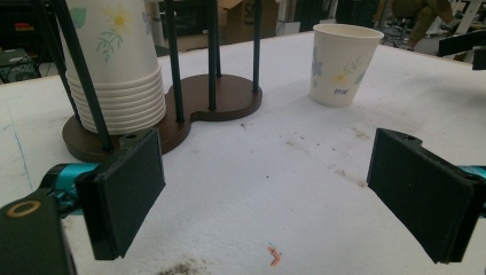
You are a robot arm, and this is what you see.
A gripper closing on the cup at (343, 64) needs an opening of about 6 cm.
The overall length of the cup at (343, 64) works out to 10 cm.
